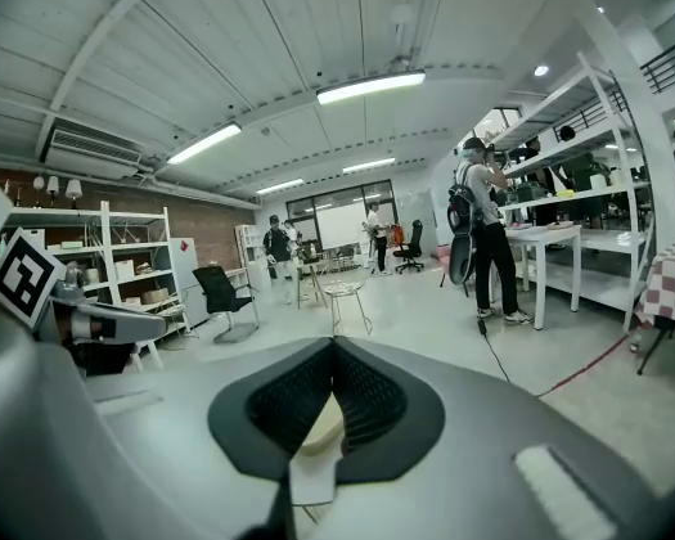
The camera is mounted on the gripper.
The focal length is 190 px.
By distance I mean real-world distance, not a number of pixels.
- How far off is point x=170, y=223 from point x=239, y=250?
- 2.64 m
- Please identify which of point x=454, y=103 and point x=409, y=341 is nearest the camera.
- Point x=409, y=341
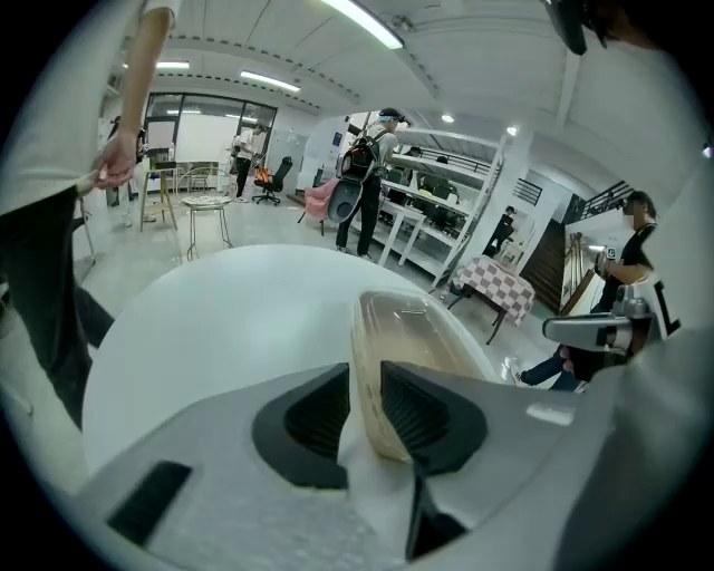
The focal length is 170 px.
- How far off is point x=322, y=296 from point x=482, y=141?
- 3.41 m
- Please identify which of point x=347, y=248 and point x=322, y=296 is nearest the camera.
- Point x=322, y=296
